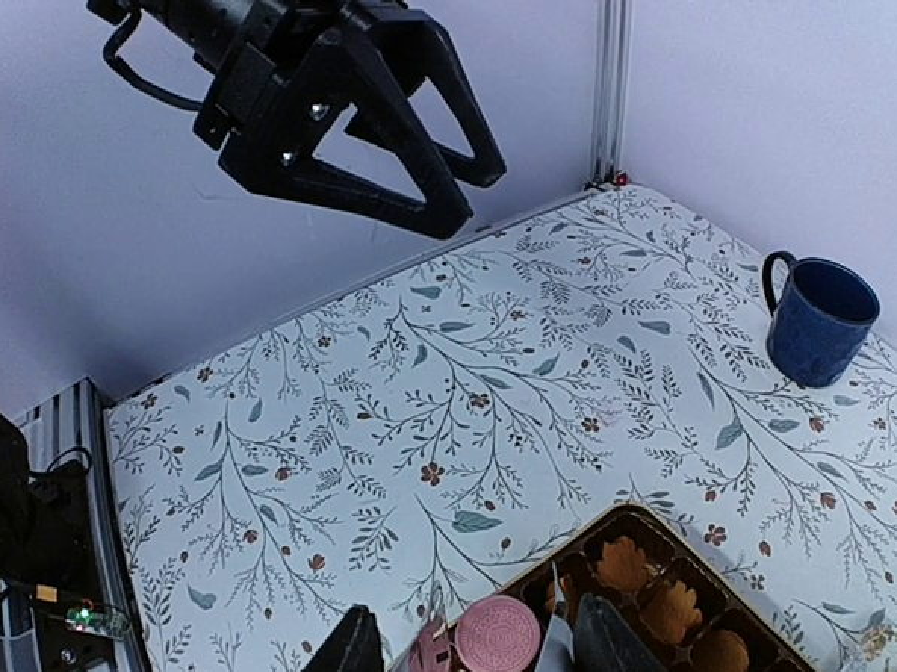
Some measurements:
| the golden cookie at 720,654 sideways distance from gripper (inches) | 5.3 right |
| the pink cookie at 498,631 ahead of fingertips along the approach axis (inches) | 3.7 |
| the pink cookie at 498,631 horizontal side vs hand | right |
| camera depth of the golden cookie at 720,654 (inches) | 9.0 |
